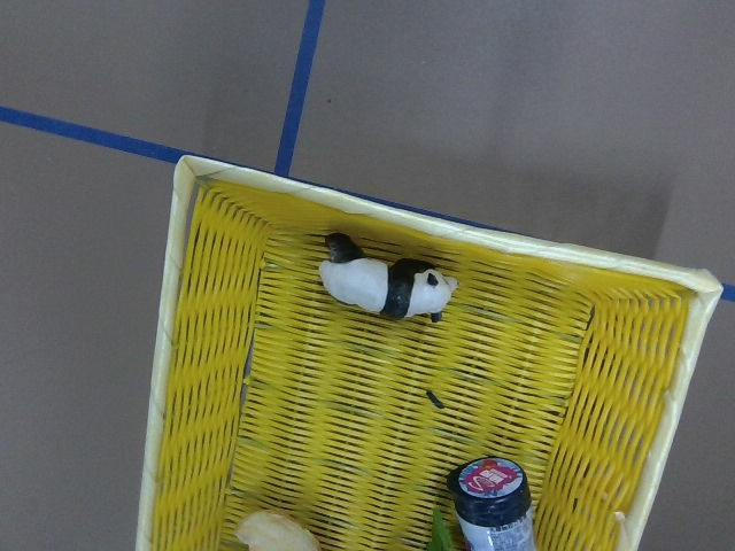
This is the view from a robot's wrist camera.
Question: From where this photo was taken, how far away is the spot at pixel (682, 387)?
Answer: ~27.6 cm

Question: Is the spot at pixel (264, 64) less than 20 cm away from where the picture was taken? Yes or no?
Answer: No

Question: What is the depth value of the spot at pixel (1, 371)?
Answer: ~39.5 cm

